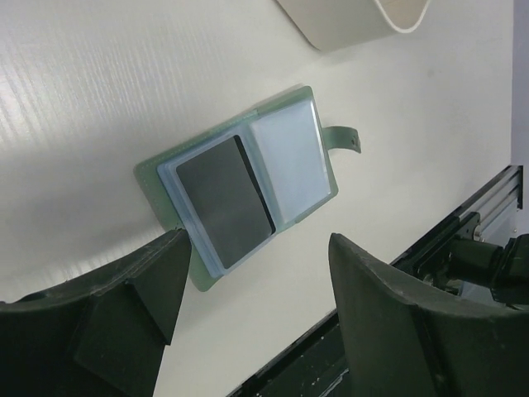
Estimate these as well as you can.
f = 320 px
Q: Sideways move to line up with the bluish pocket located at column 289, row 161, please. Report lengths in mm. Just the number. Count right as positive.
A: 21
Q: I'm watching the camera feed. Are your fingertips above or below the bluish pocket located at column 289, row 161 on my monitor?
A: below
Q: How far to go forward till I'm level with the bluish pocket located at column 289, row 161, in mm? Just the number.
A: 113
